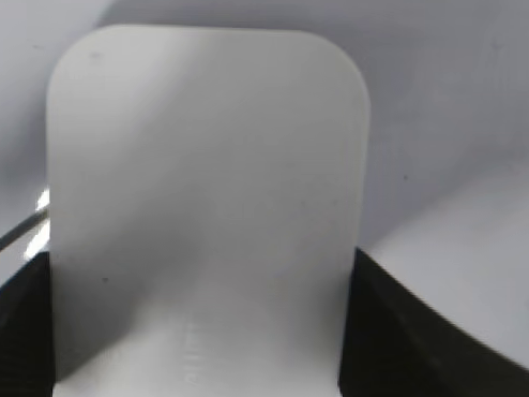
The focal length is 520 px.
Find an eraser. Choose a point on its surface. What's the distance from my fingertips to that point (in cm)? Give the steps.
Where the fingertips would meet: at (195, 282), depth ≈ 12.1 cm
Eraser: at (203, 235), depth ≈ 11.0 cm
Forward = object depth - fingertip depth = 11.0 - 12.1 = -1.1 cm
Right of the fingertips ≈ 0.2 cm
Down from the fingertips ≈ -1.2 cm
Distance = sqrt(forward^2 + right^2 + down^2) = sqrt((-1.1)^2 + 0.2^2 + (-1.2)^2) = 1.6 cm
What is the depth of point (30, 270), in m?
0.104
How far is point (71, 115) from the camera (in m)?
0.105
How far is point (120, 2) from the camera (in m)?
0.131
